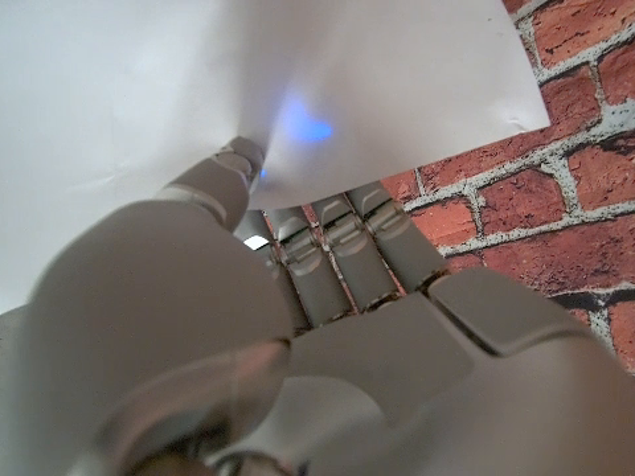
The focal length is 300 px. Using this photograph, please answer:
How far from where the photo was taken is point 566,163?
27.6cm

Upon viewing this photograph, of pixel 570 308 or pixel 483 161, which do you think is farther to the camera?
pixel 483 161

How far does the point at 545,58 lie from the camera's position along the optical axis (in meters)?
0.29

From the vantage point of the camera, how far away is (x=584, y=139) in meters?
0.27

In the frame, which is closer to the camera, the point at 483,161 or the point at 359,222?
the point at 359,222

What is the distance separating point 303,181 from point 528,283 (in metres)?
0.29

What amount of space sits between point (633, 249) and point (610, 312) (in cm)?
5.5

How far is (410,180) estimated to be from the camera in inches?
16.14

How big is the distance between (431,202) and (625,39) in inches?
8.64

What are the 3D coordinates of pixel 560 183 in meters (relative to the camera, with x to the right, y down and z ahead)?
(0.246, -0.051, 0.281)

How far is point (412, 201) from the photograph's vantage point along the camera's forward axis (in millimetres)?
410

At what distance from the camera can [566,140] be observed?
27.5 centimetres

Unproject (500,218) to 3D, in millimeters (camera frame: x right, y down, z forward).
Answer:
(211, -20, 325)

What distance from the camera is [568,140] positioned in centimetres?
27.4

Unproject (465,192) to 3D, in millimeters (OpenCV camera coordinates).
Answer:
(184, -52, 355)

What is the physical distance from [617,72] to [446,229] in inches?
8.04

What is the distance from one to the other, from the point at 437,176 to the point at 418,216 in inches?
2.13

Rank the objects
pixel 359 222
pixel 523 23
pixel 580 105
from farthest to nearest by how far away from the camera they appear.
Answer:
pixel 523 23 → pixel 580 105 → pixel 359 222

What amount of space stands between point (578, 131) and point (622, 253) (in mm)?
112

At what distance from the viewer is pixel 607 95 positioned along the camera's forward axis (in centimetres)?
25.2

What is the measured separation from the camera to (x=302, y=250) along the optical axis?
0.403 ft

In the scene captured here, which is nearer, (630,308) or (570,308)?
(630,308)

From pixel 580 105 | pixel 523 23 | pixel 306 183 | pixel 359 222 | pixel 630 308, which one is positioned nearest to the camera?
pixel 359 222
